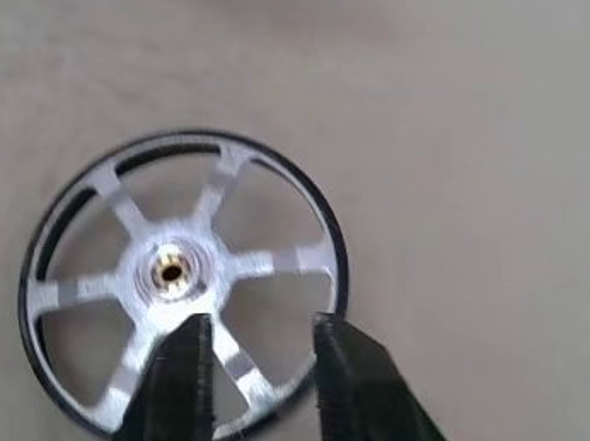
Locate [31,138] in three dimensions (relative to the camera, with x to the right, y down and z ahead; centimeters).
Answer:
(-8.0, -2.5, 19.6)

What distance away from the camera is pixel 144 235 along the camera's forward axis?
162 millimetres

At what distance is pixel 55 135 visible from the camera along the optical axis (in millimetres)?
197

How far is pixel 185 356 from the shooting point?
8.3cm

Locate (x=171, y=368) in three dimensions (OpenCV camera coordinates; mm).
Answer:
(-15, 18, 80)

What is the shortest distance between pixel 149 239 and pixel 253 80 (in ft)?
0.25

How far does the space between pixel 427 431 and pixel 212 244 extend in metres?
0.09

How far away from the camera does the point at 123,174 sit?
0.584 ft

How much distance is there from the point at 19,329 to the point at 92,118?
0.07m

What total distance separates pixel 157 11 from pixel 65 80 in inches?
1.62

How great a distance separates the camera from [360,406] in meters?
0.08

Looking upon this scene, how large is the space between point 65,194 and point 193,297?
4.4 centimetres

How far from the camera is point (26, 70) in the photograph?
0.21 meters

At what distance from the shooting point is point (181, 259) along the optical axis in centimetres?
15.9

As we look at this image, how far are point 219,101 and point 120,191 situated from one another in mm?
54

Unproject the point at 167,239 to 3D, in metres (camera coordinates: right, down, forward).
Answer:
(-0.031, 0.004, 0.161)

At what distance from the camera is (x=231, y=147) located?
177 mm

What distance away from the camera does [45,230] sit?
0.530ft
